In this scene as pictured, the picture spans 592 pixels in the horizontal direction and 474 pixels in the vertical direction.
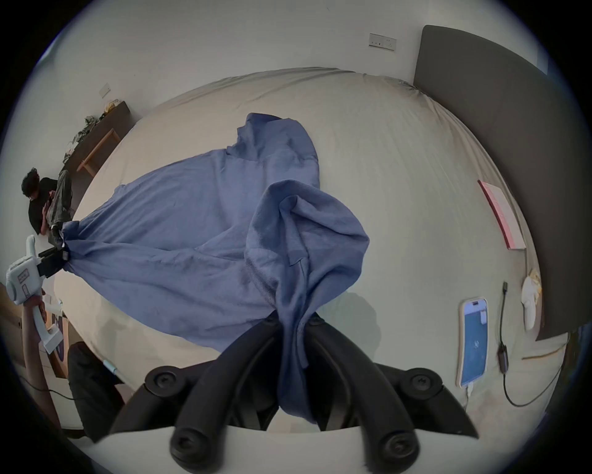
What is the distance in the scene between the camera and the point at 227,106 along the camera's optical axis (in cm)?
51.3

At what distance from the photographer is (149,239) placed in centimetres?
27.4

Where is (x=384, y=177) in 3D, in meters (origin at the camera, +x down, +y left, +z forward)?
(-0.117, -0.171, 0.300)

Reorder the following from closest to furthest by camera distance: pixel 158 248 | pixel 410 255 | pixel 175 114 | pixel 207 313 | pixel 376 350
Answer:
pixel 376 350 → pixel 207 313 → pixel 410 255 → pixel 158 248 → pixel 175 114

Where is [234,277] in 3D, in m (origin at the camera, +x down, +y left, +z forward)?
(0.055, 0.085, 0.228)

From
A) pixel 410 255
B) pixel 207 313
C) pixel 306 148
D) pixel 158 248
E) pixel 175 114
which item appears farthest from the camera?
pixel 175 114

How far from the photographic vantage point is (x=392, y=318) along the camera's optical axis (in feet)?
0.65

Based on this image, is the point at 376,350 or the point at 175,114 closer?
the point at 376,350

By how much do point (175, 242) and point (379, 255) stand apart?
340mm

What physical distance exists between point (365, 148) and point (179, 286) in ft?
1.47

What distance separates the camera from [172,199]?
311 millimetres

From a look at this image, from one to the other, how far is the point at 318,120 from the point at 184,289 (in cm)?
49.1

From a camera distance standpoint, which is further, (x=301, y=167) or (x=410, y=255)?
(x=301, y=167)

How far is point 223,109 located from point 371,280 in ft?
2.35

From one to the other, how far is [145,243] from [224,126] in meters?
0.40

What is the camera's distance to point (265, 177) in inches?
11.72

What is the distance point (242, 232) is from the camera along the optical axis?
0.26 m

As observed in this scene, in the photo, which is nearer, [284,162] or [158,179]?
[284,162]

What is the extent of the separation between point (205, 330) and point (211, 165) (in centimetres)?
32.9

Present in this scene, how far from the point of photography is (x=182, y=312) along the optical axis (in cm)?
20.3

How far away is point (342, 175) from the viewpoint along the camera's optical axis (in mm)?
305

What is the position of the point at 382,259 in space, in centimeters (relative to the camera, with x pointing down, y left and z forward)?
(3.1, -12.5, 23.3)

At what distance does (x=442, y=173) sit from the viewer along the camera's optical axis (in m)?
0.30
